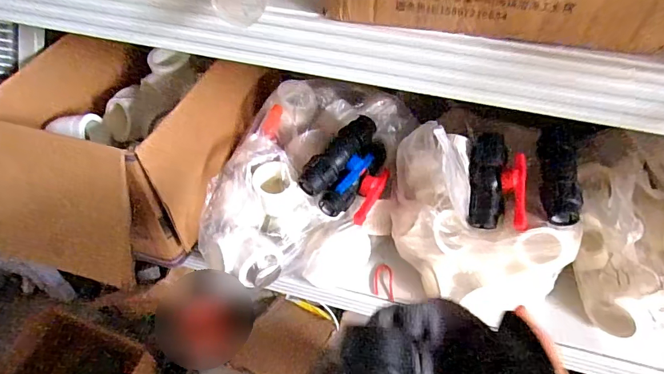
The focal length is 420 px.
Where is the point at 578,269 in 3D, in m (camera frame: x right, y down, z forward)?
(0.352, 0.117, 0.604)

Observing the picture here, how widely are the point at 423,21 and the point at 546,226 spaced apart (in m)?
0.359

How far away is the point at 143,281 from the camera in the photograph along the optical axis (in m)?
0.732

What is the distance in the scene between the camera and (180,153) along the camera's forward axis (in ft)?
1.792

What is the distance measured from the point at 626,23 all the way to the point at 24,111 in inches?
26.16

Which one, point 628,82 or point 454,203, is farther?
point 454,203

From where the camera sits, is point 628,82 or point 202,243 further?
point 202,243

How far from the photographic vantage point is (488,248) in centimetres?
57.7

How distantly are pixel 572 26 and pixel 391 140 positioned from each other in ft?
1.254

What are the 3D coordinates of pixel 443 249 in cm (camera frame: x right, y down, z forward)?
(15.2, 8.5, 57.6)

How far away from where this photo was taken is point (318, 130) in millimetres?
663

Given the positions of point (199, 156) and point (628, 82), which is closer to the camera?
point (628, 82)

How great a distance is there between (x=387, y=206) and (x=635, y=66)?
0.374m

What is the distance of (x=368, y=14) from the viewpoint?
1.044 ft

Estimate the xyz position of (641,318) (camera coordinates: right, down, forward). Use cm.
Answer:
(40.7, 17.3, 55.5)

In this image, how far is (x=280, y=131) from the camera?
2.120 feet

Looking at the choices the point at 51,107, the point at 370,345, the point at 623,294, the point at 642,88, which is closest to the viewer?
the point at 370,345

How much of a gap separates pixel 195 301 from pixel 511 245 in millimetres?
591

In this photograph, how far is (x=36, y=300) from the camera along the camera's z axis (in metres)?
0.739

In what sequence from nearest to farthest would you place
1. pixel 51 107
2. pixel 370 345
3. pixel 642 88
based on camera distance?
pixel 370 345
pixel 642 88
pixel 51 107

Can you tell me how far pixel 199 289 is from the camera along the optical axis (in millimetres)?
833

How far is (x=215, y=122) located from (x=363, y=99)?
25.8 centimetres

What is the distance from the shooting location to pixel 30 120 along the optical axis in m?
0.575
